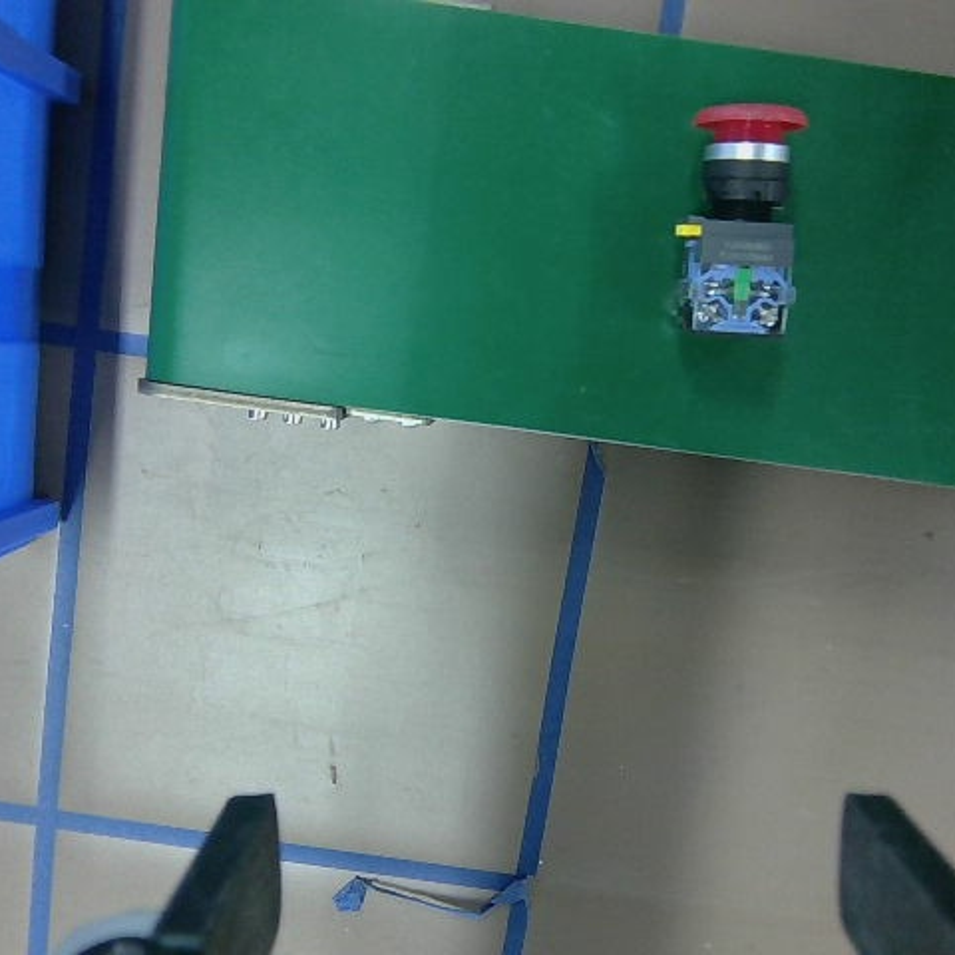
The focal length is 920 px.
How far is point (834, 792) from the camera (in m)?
0.45
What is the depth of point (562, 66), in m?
0.34
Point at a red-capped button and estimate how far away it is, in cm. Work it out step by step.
Location: (737, 120)
Opposite edges: (695, 123), (806, 123)
Size in the image = 806 − 695 = 111 px
Actual size ≈ 3.8 cm
Depth = focal length × actual size / size in the image = 920 × 3.8 / 111 = 31.5 cm
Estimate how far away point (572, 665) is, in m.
0.44
